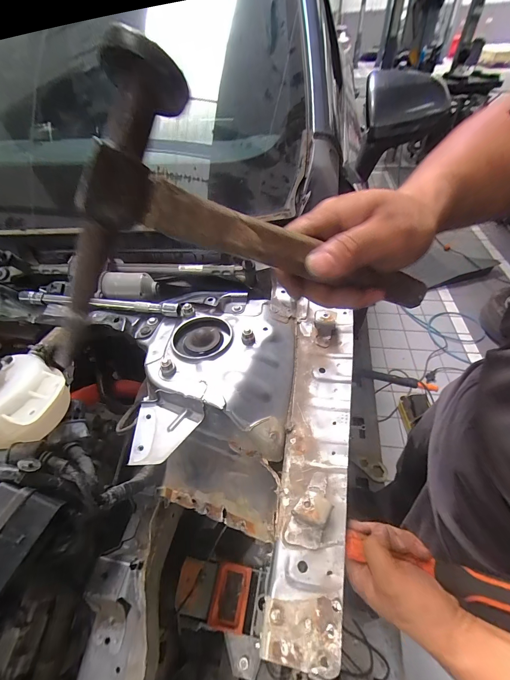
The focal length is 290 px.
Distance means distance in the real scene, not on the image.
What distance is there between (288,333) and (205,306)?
0.469 ft

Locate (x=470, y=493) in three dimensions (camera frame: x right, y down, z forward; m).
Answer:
(0.277, 0.197, 0.377)

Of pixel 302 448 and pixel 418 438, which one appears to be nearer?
pixel 302 448

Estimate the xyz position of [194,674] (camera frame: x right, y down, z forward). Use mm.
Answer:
(-252, 1392, 1219)

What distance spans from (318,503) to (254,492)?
0.132 meters

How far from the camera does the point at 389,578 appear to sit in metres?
0.273

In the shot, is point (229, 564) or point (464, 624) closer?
point (464, 624)

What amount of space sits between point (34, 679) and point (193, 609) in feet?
1.967

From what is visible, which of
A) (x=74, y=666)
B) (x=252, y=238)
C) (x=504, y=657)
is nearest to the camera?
(x=252, y=238)

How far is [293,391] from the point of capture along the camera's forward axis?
417 millimetres

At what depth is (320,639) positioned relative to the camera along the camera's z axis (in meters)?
0.266

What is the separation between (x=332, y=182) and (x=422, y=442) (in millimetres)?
602

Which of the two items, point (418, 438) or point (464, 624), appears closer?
point (464, 624)

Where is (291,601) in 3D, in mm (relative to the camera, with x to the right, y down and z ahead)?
(35, 254, 284)

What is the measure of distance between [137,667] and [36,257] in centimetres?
75.4

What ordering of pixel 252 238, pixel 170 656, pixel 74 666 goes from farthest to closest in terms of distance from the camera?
1. pixel 170 656
2. pixel 74 666
3. pixel 252 238

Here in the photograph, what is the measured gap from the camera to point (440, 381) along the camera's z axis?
7.533 feet

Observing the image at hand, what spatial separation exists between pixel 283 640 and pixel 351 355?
1.088 feet

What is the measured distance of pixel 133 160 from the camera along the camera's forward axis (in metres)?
0.125

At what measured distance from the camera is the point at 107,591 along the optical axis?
46.5 centimetres

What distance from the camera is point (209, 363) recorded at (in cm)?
39.8

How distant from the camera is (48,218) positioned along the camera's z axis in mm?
522

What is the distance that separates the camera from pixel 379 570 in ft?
0.921
